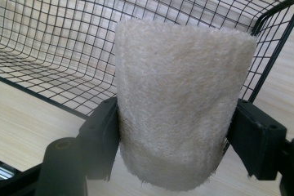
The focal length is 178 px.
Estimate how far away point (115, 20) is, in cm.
21.5
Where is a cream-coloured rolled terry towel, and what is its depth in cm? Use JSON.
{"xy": [176, 106], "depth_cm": 6.0}
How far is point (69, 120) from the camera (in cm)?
26.1
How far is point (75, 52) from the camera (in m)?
0.24
